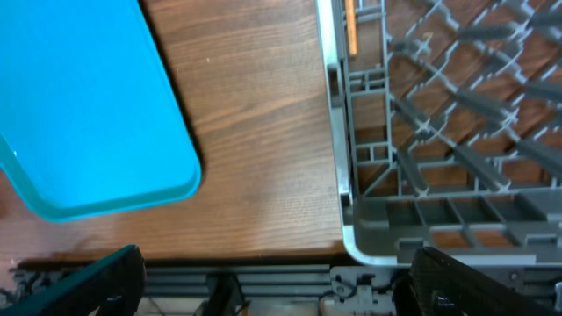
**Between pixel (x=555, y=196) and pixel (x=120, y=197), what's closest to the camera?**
Pixel (x=555, y=196).

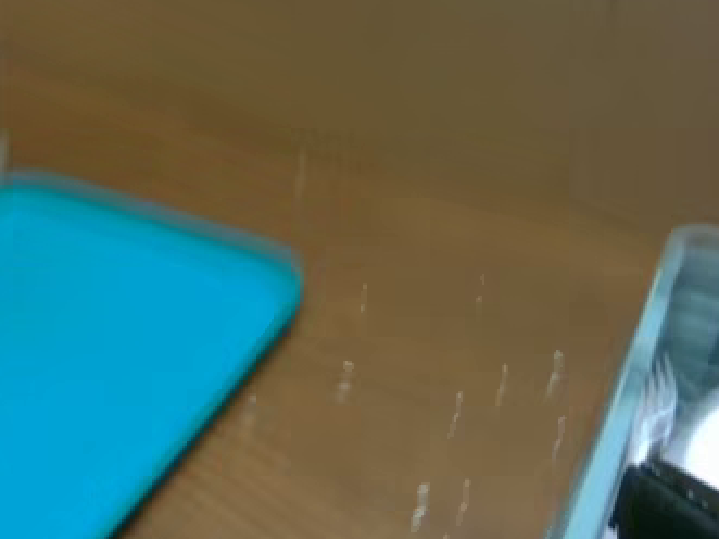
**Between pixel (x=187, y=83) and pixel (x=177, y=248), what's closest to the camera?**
Pixel (x=177, y=248).

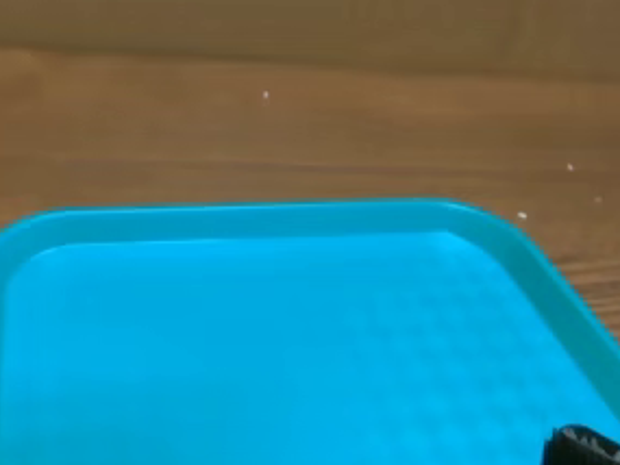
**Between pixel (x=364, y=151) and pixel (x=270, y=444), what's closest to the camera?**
Pixel (x=270, y=444).

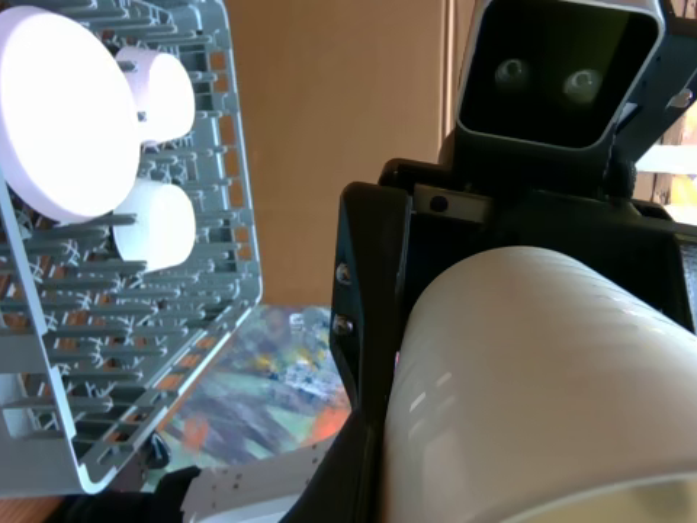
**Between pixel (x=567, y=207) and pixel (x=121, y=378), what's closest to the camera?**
Pixel (x=567, y=207).

